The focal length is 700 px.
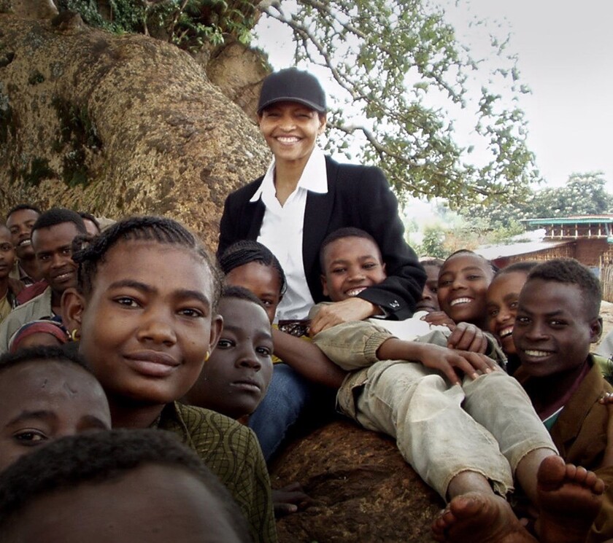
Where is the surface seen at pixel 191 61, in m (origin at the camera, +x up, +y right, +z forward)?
(1.93, -1.06, 6.42)

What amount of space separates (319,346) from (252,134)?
3.06 metres

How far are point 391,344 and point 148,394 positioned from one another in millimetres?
1045

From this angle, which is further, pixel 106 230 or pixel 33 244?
pixel 33 244

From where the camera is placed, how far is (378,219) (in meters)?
3.16

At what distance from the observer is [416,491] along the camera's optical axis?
7.23 ft

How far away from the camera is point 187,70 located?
6.13 m

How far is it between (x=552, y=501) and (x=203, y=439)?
34.4 inches

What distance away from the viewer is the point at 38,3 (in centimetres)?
731

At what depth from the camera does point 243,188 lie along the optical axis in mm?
3566

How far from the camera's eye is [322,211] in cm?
324

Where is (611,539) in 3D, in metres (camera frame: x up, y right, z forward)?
(-0.66, 0.75, 1.71)

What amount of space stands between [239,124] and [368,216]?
2527 mm

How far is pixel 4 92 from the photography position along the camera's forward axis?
21.6ft

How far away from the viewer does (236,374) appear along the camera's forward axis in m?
2.35

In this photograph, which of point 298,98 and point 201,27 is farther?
point 201,27

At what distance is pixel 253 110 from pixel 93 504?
29.4ft

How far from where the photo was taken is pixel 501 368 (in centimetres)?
248

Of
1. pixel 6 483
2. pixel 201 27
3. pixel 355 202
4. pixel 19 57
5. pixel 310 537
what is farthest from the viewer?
pixel 201 27

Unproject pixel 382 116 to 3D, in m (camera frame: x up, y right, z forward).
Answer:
(2.11, 1.03, 9.48)

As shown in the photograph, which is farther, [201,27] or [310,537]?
[201,27]

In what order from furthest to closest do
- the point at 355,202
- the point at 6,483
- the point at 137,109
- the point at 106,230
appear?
the point at 137,109 → the point at 355,202 → the point at 106,230 → the point at 6,483

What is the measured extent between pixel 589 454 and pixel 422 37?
7254 millimetres
